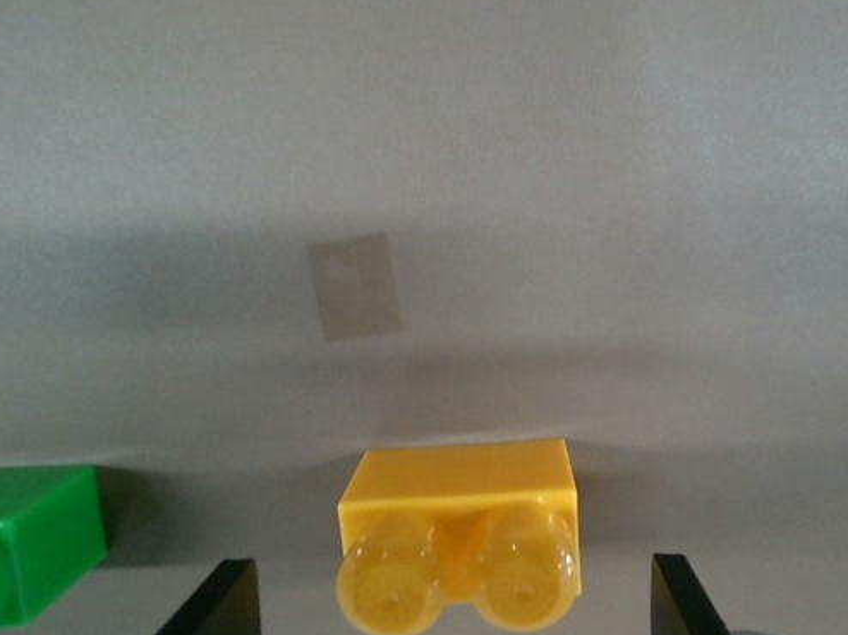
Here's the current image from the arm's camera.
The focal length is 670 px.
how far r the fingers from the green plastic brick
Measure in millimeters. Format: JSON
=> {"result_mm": 118}
